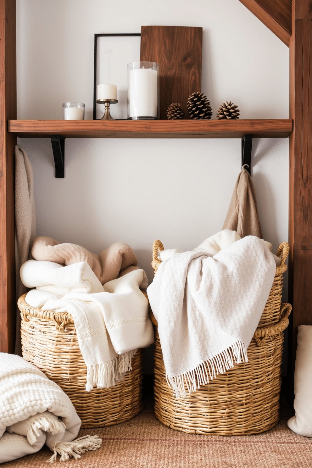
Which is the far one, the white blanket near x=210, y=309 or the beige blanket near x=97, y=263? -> beige blanket
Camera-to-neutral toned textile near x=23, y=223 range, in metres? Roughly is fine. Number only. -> 2.3
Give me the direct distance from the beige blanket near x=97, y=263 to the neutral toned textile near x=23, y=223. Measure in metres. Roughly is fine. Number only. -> 0.3
